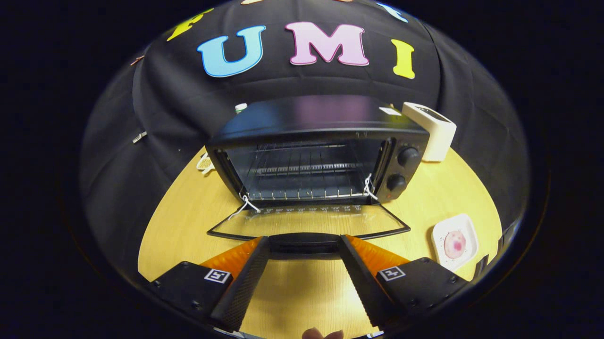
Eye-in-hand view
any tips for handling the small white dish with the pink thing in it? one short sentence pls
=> Grip it gently by the rim and keep it level so the pink item doesn't slide out.
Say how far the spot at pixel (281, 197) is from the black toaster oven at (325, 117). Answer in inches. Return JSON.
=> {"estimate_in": 7.0}
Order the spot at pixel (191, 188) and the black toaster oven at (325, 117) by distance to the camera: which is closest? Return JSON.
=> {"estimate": "black toaster oven at (325, 117)"}
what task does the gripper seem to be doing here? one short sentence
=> It seems to be opening or closing the toaster oven door, perhaps to put something inside.
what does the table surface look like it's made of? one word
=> Wood
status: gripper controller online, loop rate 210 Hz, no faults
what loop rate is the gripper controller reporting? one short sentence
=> The gripper controller is reporting a loop rate of 210 Hz.
